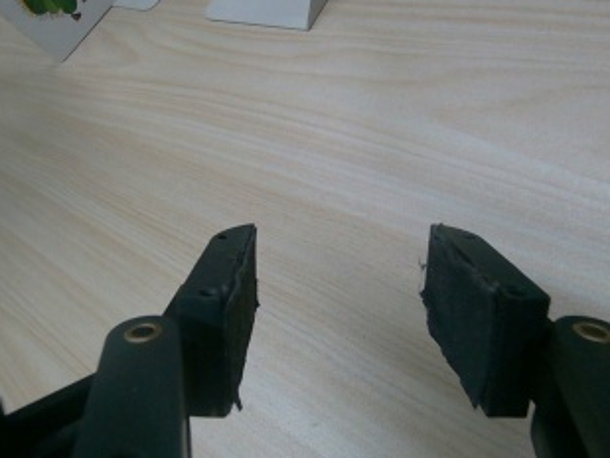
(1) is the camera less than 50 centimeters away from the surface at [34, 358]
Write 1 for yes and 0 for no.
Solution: 1
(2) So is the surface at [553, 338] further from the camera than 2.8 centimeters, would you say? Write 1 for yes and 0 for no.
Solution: 1
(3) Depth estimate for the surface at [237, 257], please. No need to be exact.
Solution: 9 centimeters
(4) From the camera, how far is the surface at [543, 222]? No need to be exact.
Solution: 14 centimeters
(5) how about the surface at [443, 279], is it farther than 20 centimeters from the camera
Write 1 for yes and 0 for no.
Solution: 0
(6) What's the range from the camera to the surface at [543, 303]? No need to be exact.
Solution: 7 centimeters
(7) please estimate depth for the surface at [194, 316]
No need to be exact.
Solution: 7 centimeters
